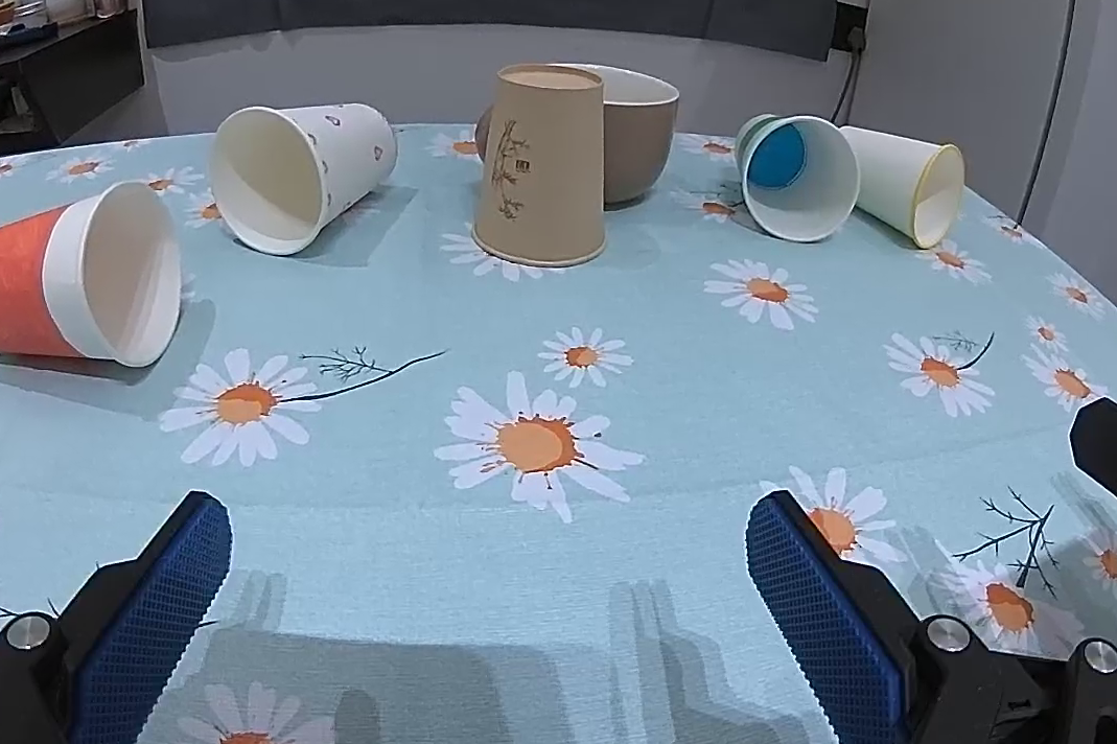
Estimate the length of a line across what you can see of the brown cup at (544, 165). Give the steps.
True size ≈ 5.7 cm
Opposite edges: (483, 165), (603, 165)
Size in pixels = 603 - 483 = 120 px
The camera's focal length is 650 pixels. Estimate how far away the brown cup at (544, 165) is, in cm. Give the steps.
Distance = focal length · true size / size in pixels = 650 · 5.7 / 120 = 30.9 cm
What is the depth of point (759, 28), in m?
0.931
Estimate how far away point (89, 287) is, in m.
0.194
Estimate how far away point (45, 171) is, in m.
0.419
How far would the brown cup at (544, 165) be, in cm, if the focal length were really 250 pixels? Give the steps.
Distance = focal length · true size / size in pixels = 250 · 5.7 / 120 = 11.9 cm
